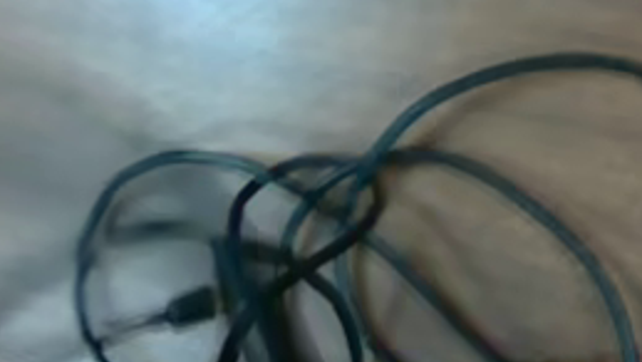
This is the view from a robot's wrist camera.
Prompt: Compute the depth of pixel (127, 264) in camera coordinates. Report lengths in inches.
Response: 15.5 inches

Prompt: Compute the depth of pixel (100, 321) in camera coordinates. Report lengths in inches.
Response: 15.9 inches

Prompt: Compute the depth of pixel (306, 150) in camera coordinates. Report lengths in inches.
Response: 13.8 inches

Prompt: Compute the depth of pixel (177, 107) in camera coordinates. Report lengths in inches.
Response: 14.6 inches

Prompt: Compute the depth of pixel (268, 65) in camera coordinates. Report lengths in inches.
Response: 13.9 inches

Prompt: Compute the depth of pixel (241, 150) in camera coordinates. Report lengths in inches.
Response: 14.3 inches

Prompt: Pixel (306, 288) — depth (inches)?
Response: 14.1 inches

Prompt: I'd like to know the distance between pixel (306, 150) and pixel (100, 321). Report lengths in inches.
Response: 5.5 inches

